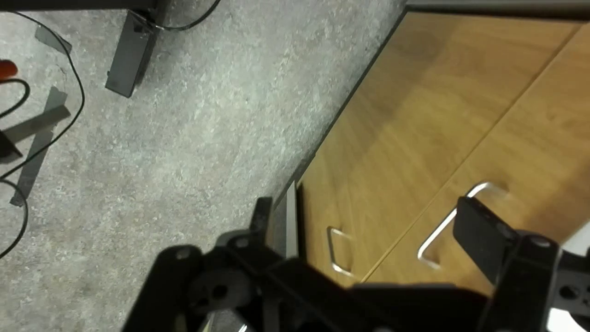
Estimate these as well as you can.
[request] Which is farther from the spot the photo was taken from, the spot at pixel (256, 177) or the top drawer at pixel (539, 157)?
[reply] The spot at pixel (256, 177) is further away.
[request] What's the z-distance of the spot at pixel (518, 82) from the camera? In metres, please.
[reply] Close to 0.377 metres.
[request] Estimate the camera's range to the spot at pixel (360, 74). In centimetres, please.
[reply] Maybe 104.2 centimetres.
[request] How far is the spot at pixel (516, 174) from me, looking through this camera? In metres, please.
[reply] Depth: 0.320 metres.
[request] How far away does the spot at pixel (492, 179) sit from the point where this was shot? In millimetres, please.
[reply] Maybe 342 millimetres.
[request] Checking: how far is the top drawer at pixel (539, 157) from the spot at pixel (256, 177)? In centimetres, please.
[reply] They're about 95.1 centimetres apart.
